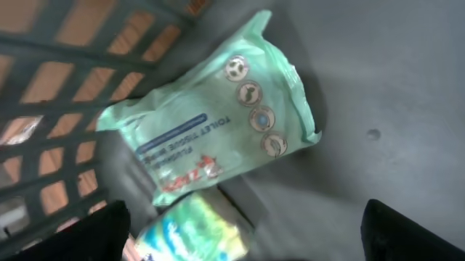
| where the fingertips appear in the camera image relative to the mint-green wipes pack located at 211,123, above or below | below |
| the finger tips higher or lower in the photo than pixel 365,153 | lower |
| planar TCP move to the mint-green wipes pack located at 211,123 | left 0.012 m, up 0.019 m |
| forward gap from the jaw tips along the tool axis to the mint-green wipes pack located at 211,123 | 0.048 m |
